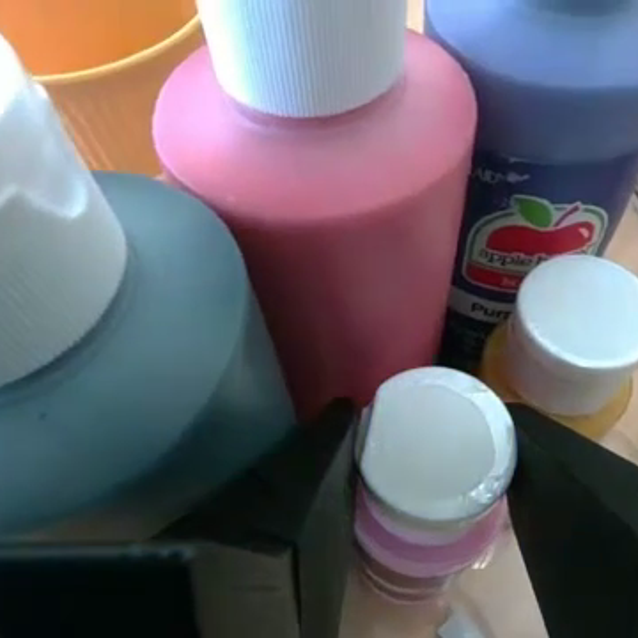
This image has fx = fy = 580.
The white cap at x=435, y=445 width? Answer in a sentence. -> The width across the white cap at x=435, y=445 works out to 2.4 centimeters.
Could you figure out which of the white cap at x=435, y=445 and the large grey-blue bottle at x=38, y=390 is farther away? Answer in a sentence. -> Of the white cap at x=435, y=445 and the large grey-blue bottle at x=38, y=390, the more remote from the camera is the white cap.
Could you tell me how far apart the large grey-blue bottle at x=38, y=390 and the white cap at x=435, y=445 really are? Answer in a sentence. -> distance from the large grey-blue bottle at x=38, y=390 to the white cap at x=435, y=445 is roughly 5.7 centimeters
